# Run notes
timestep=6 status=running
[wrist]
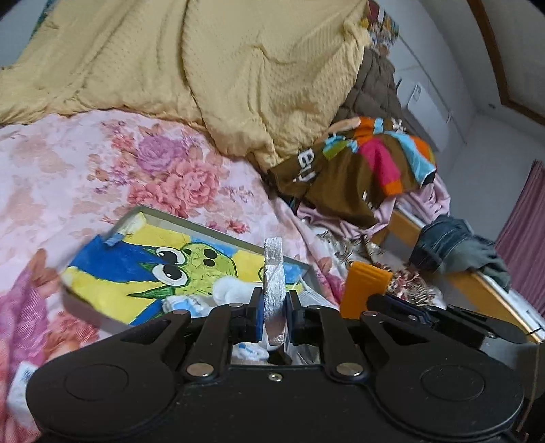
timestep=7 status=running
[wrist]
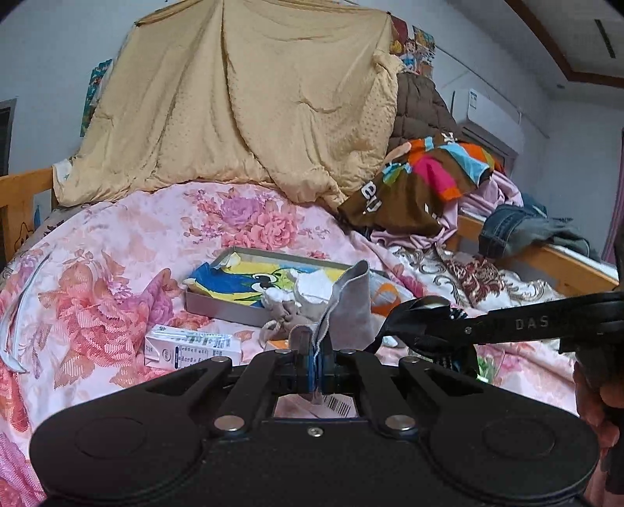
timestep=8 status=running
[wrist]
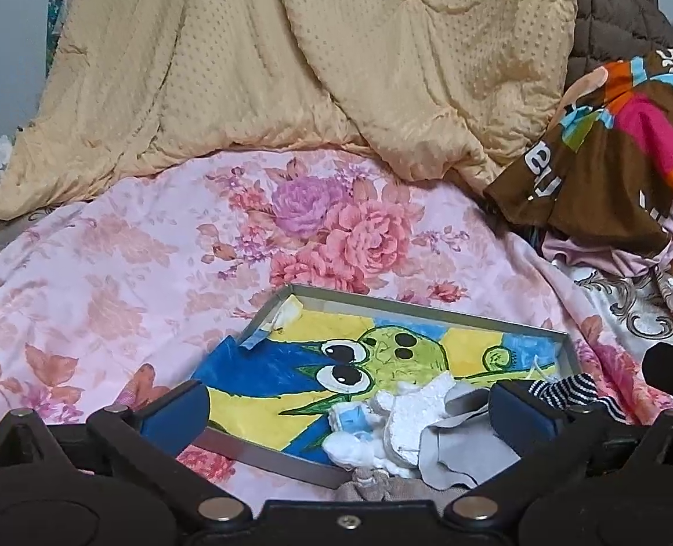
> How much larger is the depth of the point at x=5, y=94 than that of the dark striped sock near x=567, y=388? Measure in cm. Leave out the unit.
66.8
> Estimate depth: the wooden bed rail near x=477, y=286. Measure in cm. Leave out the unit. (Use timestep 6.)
45.2
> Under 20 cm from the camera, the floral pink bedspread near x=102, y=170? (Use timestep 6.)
No
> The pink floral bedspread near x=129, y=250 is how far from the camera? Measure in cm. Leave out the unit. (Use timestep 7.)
45.1
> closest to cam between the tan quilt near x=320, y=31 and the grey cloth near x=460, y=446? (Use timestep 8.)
grey cloth
